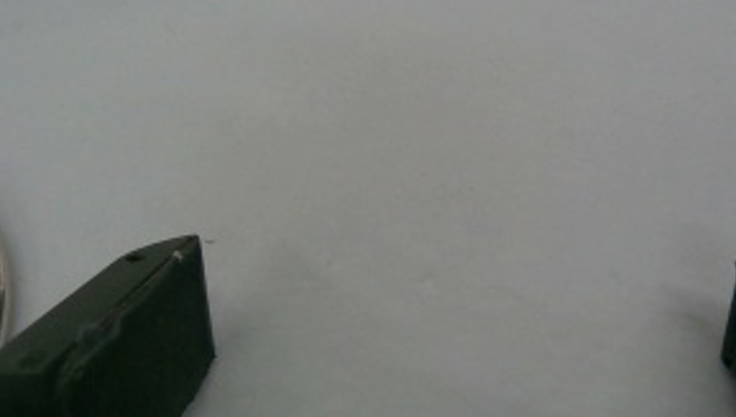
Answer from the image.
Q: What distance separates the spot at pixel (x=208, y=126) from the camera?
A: 127 millimetres
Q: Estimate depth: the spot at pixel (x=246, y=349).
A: 103 millimetres
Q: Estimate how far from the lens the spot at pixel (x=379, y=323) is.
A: 103 millimetres
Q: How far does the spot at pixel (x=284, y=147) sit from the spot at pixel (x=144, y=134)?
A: 31 millimetres
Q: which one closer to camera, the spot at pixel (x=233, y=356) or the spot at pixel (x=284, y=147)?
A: the spot at pixel (x=233, y=356)
